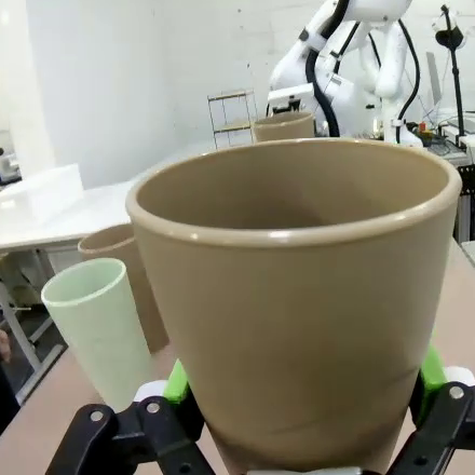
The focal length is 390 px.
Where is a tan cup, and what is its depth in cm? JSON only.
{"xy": [295, 254], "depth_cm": 6.1}
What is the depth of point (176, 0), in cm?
313.4
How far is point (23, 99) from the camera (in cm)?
163.0
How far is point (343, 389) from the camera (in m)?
0.077
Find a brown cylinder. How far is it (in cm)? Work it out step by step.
Position in the image: (290, 124)
Opposite edges: (253, 128), (314, 123)
Size in the image = √((314 - 253)² + (128 - 123)²) = 61 px
Real size ≈ 8.0 cm
Distance from the camera = focal length · real size / size in the image = 390 · 8.0 / 61 = 51.1 cm
